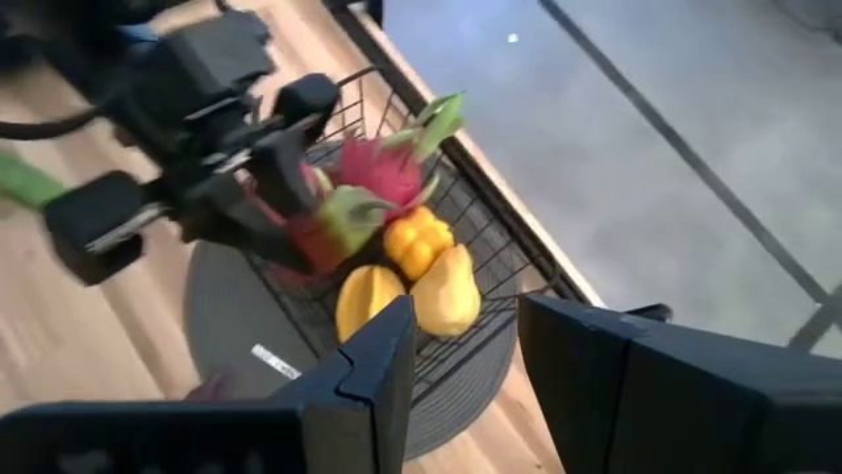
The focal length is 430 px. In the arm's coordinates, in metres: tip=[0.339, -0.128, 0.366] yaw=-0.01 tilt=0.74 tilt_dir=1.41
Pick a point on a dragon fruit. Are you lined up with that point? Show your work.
Dragon fruit: at (383, 173)
Spot straight below the gripper: (390, 381)
Gap right in the picture ≈ -0.021 m
Gap up in the picture ≈ 0.188 m
Picture right, in the arm's axes = (cos(yaw), sin(yaw)) = (cos(-0.01), sin(-0.01)) = (1.000, -0.010)
Picture up, in the arm's axes = (-sin(yaw), cos(yaw)) = (0.010, 1.000)
Move = gap right · picture right + gap up · picture up = -0.021 · (1.000, -0.010) + 0.188 · (0.010, 1.000) = (-0.019, 0.188) m
Goal = tip + move = (0.339, -0.128) + (-0.019, 0.188) = (0.320, 0.060) m
Length of the move = √((-0.019)² + 0.188²) = 0.189 m
Lined up (within 0.02 m)? 0.189 ≥ 0.02, so no
